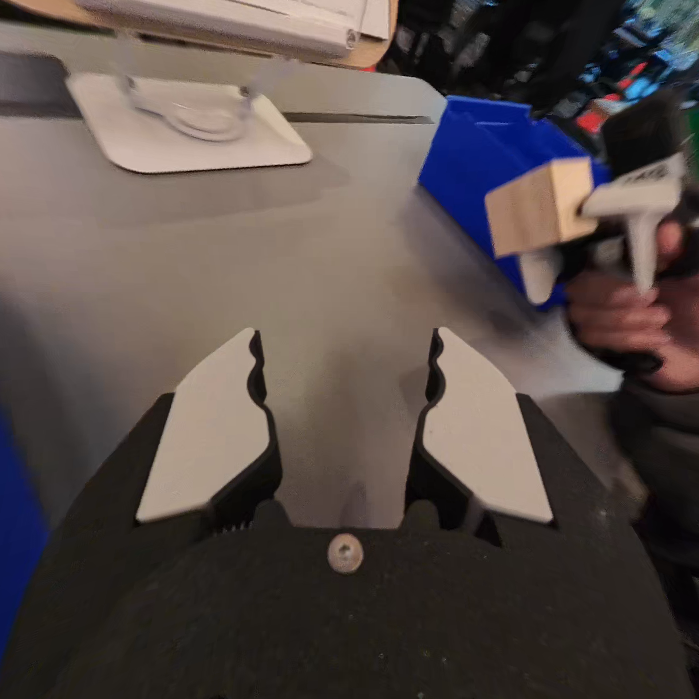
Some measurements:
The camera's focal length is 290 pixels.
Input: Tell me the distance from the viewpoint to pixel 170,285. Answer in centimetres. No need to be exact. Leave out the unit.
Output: 24
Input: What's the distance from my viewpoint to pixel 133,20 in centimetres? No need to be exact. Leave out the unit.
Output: 19
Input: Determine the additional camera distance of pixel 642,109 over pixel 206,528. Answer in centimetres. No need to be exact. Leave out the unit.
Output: 16
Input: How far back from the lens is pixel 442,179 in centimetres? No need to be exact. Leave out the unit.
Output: 41
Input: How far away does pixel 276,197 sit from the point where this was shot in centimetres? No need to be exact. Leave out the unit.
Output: 33
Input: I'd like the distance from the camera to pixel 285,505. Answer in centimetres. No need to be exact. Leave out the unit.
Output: 19
